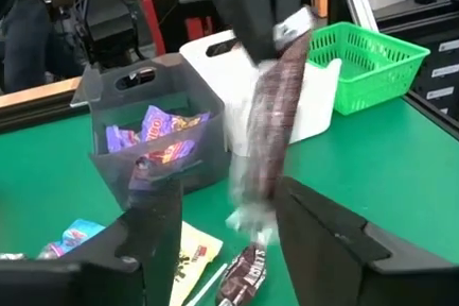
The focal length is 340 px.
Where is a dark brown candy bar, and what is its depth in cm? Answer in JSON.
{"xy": [247, 272], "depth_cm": 25.2}
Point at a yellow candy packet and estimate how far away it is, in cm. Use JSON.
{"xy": [199, 245], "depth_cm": 28.8}
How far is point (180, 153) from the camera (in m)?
0.324
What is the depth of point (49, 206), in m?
0.387
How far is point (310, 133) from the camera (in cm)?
38.6
